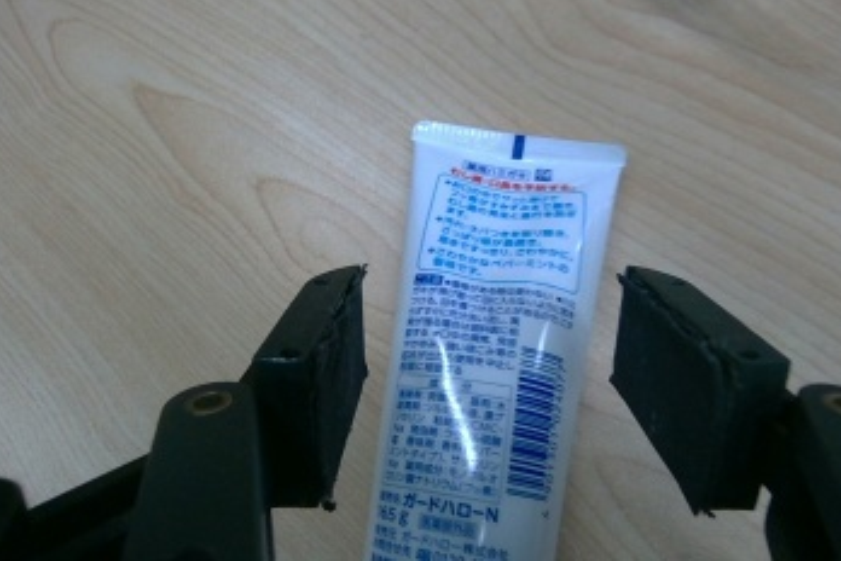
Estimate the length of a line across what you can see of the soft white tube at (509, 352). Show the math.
Real span ~ 4.6 cm
Opposite edges: (395, 340), (582, 361)
Apparent span = sqrt((582 - 395)**2 + (361 - 340)**2) = 188 px
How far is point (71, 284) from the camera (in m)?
0.157
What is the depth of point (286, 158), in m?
0.164
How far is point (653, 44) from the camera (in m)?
0.168
